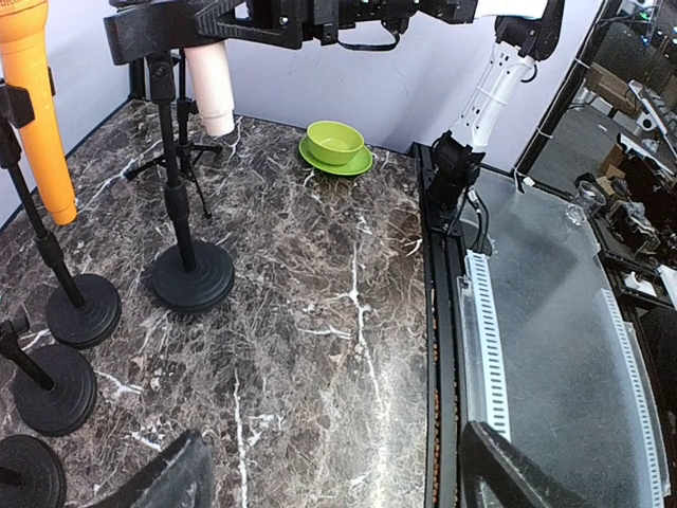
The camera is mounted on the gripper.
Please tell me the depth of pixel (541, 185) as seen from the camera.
86.6 centimetres

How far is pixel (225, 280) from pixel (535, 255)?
60.1 centimetres

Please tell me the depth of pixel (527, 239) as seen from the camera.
69.4 centimetres

